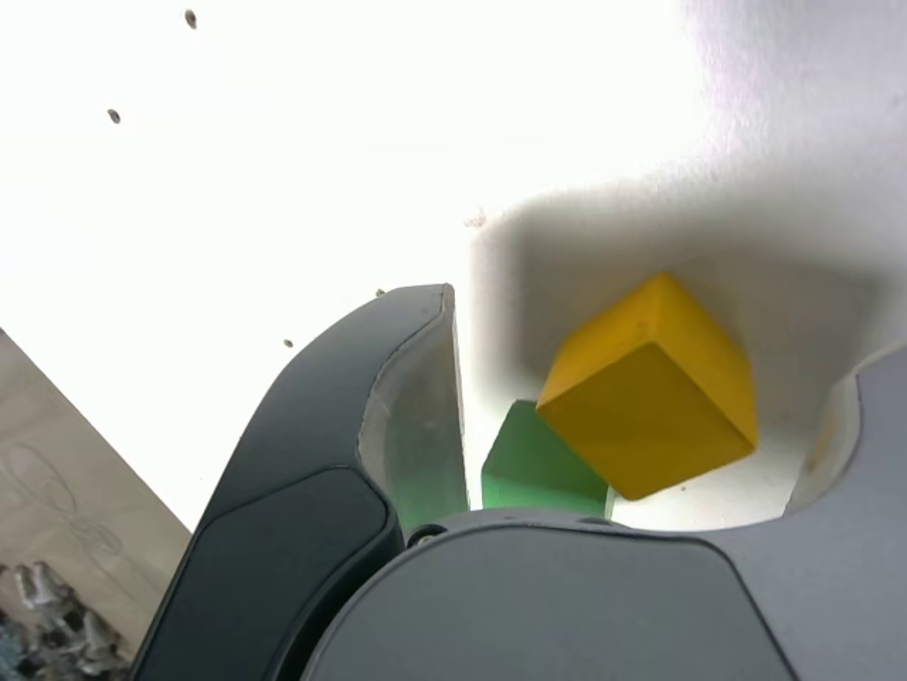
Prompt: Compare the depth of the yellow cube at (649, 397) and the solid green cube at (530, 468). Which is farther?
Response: The solid green cube, I'd say.

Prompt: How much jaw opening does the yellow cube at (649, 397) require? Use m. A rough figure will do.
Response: Best guess: 0.05 m.

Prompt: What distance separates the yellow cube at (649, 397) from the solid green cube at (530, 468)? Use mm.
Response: Roughly 52 mm in a straight line.

